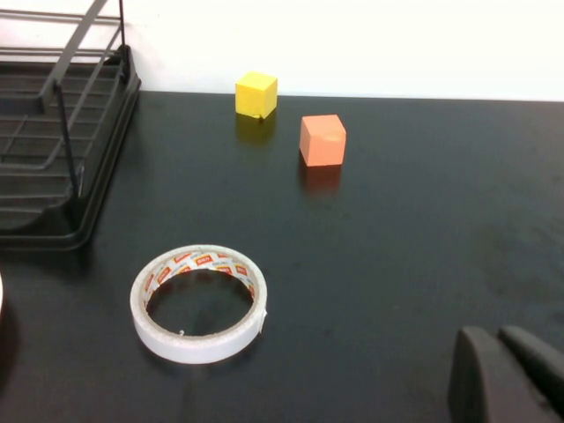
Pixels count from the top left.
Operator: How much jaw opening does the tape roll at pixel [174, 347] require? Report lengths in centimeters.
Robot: 9.1
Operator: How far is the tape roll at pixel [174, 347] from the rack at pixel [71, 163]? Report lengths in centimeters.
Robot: 17.7
